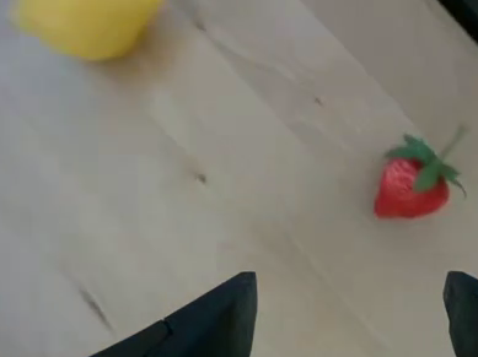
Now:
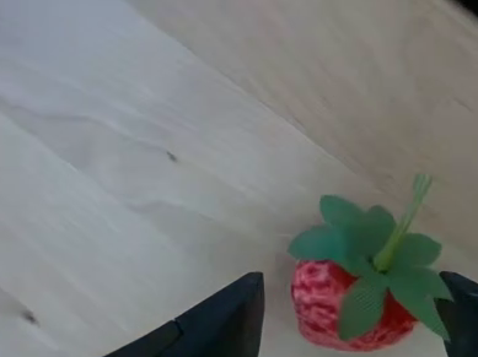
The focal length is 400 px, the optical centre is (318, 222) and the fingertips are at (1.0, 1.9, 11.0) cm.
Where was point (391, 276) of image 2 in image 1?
[442, 166]
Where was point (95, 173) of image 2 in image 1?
[270, 102]
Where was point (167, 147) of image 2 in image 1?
[317, 95]
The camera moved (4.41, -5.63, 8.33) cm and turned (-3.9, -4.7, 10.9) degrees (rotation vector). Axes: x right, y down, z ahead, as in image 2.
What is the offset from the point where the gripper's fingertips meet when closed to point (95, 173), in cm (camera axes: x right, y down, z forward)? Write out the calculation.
Match in image 1: (270, 102)
Lens distortion: small
Without the rotation = (270, 102) rotated by (3.9, 4.7, -10.9) degrees = (277, 81)
Shift in x = 277 - 95 = 182 px
Pixels from centre = 277 - 318 = -41 px
Depth = (focal length · move right - pixels from centre · move ahead) / shift = (400 · 4.41 - (-41) · 8.33) / 182 = (1764 - (-341.53)) / 182 = 2105.53 / 182 = 11.6 cm
Right of the camera = (x - centre x) · depth / focal length = (95 - 318) · 11.6 / 400 = -6.5 cm
Down from the camera = (y - centre y) · depth / focal length = (173 - 222) · 11.6 / 400 = -1.4 cm
Offset = (right, down, depth) - fingertips = (-6.5, -1.4, 11.6) - (1.0, 1.9, 11.0) = (-7.5, -3.3, 0.6) cm
Between the fingers? no
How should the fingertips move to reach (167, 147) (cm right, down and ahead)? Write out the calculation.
Match in image 1: (317, 95)
Lens distortion: small
Without the rotation = (317, 95) rotated by (3.9, 4.7, -10.9) degrees = (323, 64)
Shift in x = 323 - 167 = 156 px
Pixels from centre = 323 - 318 = 5 px
Depth = (focal length · move right - pixels from centre · move ahead) / shift = (400 · 4.41 - 5 · 8.33) / 156 = (1764 - 41.65) / 156 = 1722.35 / 156 = 11.0 cm
Right of the camera = (x - centre x) · depth / focal length = (167 - 318) · 11.0 / 400 = -4.2 cm
Down from the camera = (y - centre y) · depth / focal length = (147 - 222) · 11.0 / 400 = -2.1 cm
Offset = (right, down, depth) - fingertips = (-4.2, -2.1, 11.0) - (1.0, 1.9, 11.0) = (-5.2, -4.0, 0.0) cm
Between the fingers? no
